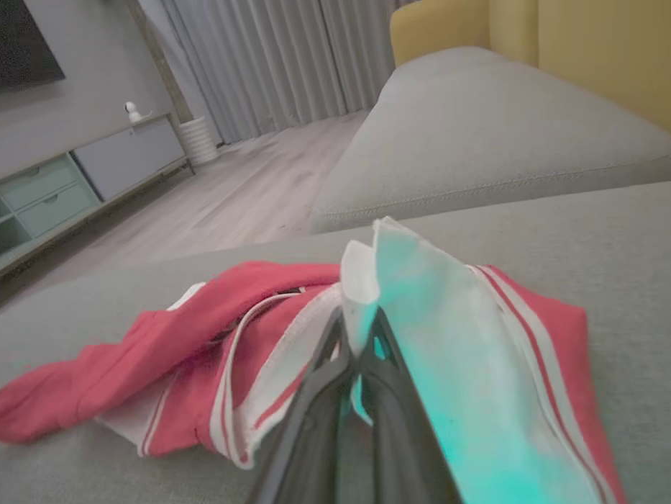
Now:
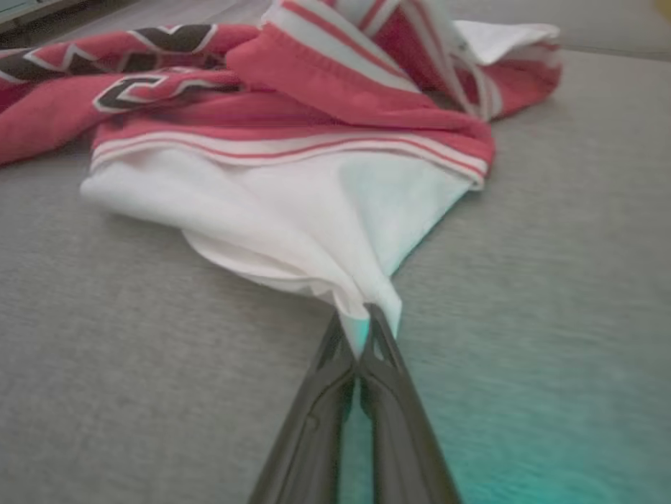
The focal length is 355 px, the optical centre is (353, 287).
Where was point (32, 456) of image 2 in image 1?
out of view
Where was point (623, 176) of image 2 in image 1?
out of view
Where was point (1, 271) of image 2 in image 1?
out of view
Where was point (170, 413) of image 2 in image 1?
out of view
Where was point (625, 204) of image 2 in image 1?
out of view
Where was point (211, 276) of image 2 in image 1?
out of view
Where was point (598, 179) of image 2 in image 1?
out of view
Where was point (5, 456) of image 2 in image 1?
out of view
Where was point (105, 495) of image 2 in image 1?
out of view
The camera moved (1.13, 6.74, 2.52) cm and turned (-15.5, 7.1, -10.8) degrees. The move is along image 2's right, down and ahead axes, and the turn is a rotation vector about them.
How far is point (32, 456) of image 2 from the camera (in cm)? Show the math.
In image 1: out of view, so can't triangulate
Estimated depth ≈ 9.3 cm
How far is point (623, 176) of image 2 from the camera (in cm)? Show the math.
In image 1: out of view, so can't triangulate
Estimated depth ≈ 15.0 cm
